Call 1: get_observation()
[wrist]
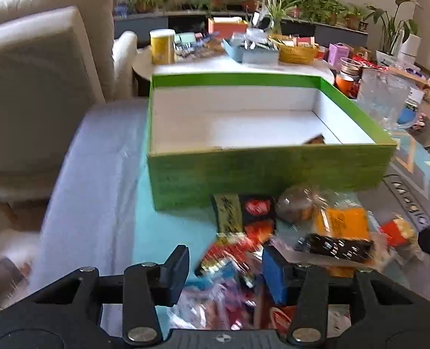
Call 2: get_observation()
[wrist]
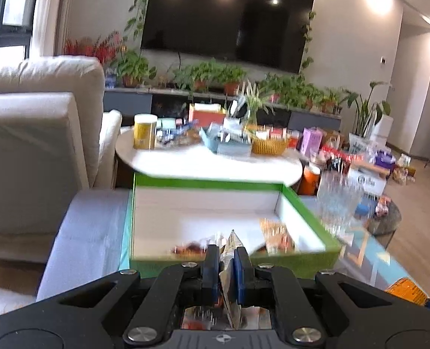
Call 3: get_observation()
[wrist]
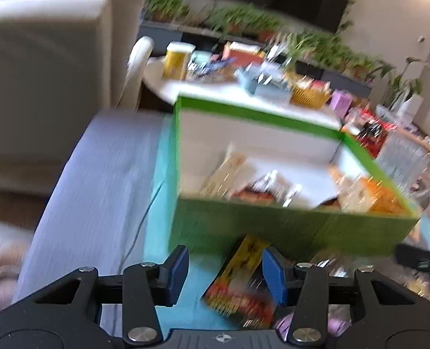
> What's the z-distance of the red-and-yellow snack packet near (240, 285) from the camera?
around 8.4 inches
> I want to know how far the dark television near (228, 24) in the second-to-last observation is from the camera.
around 93.3 inches
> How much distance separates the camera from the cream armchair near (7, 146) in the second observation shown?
around 18.4 inches
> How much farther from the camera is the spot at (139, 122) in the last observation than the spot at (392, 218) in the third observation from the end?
5.4 inches
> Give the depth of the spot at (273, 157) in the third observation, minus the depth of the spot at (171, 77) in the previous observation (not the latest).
-81.9 inches
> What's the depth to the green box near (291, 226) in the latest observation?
around 8.9 inches
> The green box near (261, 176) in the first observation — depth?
around 10.0 inches
